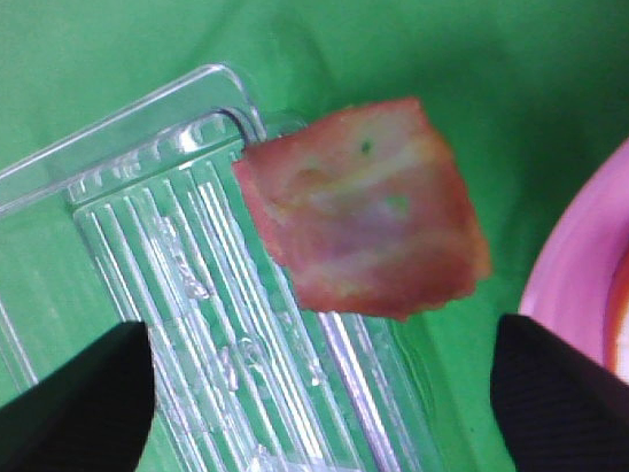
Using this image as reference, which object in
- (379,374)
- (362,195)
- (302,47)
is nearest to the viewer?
(362,195)

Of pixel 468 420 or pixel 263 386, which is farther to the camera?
pixel 263 386

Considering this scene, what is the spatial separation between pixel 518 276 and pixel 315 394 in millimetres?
93

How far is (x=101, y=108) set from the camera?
230 millimetres

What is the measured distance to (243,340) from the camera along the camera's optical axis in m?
0.234

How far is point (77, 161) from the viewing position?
9.50 inches

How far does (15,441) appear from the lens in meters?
0.076

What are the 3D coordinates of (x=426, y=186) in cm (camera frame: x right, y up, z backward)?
(2.3, 1.0, -11.8)

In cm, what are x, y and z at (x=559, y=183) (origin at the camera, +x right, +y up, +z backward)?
(7.4, 1.6, -17.0)

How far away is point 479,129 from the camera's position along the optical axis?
17.5cm

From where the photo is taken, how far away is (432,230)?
0.392ft

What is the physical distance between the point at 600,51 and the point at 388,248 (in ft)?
0.295

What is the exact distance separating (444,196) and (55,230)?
0.201m

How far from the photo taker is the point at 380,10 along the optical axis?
17.6 cm

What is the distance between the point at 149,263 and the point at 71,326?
6.1 cm

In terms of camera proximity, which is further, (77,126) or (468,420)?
(77,126)

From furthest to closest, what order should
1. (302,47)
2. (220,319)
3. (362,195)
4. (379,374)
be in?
1. (220,319)
2. (379,374)
3. (302,47)
4. (362,195)

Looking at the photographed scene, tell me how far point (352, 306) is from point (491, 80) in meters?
0.086

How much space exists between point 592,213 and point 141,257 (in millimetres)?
175

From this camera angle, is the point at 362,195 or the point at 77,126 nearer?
the point at 362,195

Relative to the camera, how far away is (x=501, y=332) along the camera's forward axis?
11.6 centimetres

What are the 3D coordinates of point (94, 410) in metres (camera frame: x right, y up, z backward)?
(-0.035, -0.028, -0.094)

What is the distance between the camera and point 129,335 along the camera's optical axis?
10.8 cm
